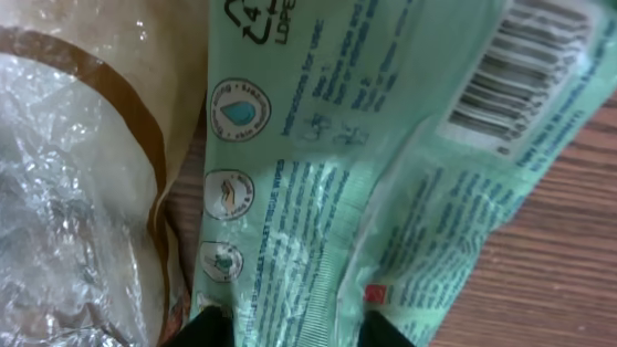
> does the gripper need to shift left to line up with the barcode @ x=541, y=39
No
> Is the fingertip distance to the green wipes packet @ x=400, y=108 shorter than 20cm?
Yes
